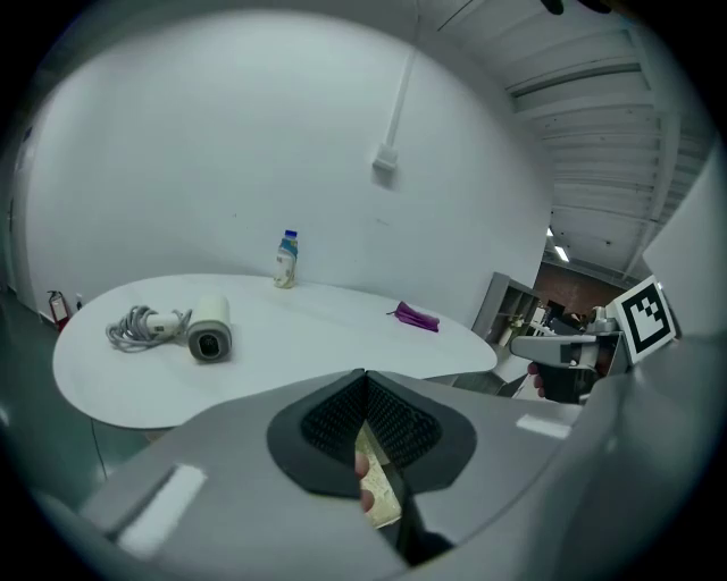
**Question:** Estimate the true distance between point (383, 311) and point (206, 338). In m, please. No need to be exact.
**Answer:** 0.52

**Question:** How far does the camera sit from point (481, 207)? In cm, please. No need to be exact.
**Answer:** 88

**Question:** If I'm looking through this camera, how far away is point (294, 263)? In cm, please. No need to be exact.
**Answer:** 58

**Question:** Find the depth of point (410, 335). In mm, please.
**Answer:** 491

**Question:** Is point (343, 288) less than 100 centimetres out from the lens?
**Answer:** yes

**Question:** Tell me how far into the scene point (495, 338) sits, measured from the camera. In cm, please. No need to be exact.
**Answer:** 140

